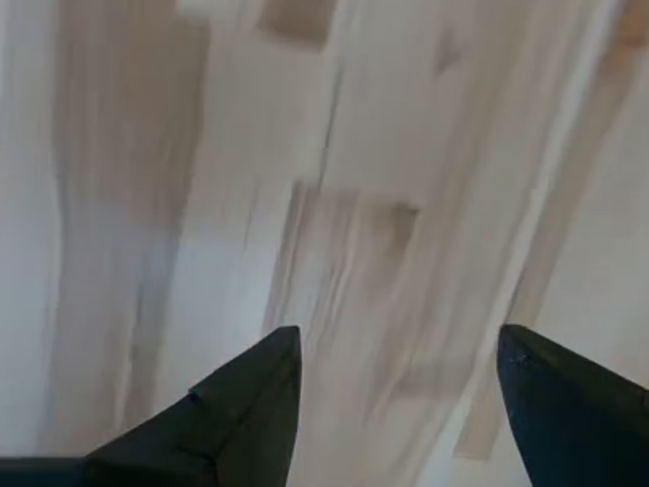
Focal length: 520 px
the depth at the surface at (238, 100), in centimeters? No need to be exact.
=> 17
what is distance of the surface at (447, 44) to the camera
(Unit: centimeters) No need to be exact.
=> 17
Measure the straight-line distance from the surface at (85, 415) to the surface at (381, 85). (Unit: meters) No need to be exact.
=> 0.16
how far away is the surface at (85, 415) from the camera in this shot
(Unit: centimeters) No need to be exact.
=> 19
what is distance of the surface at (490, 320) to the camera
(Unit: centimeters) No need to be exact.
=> 20
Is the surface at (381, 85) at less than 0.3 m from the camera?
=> Yes
